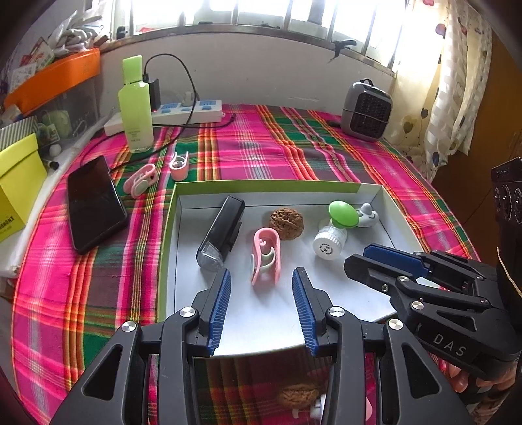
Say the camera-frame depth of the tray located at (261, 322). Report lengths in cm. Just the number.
13.9
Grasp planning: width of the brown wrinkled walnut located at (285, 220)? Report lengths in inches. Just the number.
1.2
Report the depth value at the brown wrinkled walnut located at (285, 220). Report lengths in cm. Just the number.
17.3
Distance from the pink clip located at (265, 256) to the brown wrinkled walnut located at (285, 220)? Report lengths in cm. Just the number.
3.6
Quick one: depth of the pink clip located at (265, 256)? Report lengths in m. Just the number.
0.163
